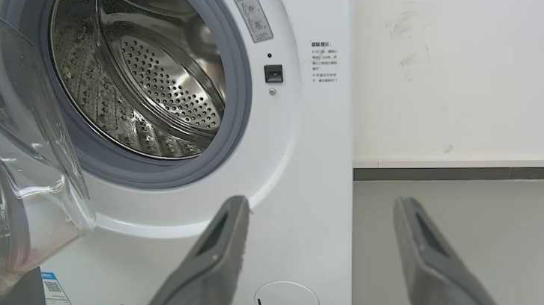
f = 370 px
Looking through the camera, point x=123, y=151 is about 0.647 m away.
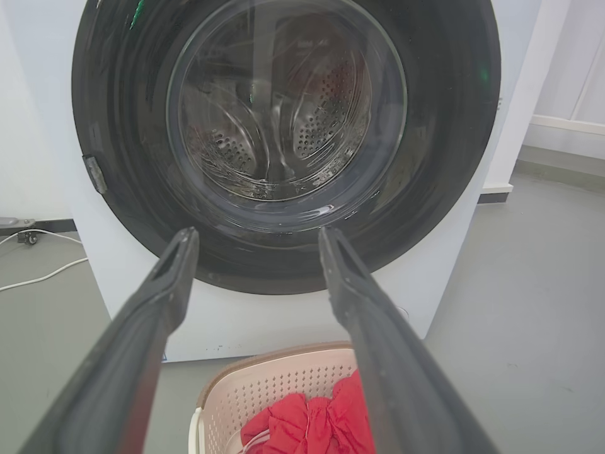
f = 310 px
Looking through the camera, point x=560, y=75 is about 1.501 m away.
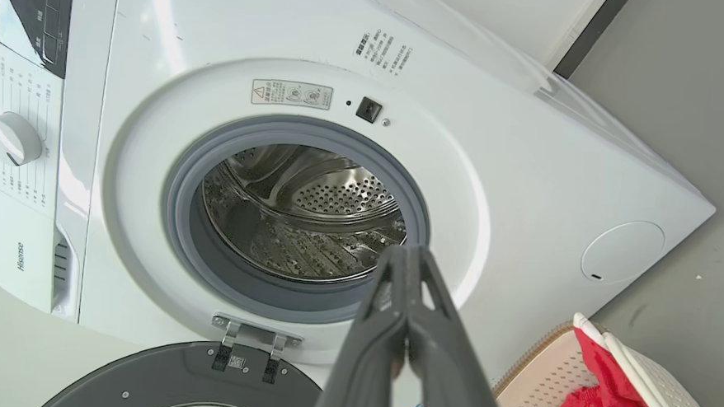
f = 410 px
Looking through the camera, point x=130, y=304 is about 0.622 m away.
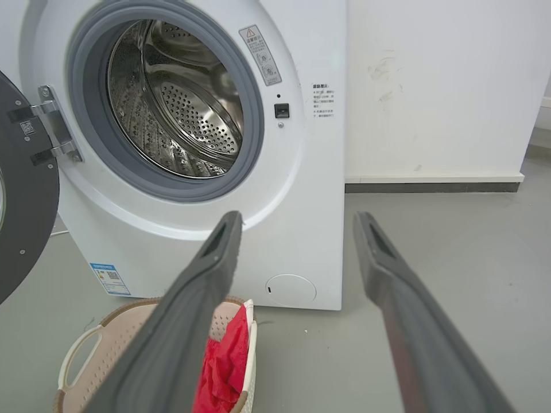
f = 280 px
Looking through the camera, point x=99, y=304 is about 0.802 m away.
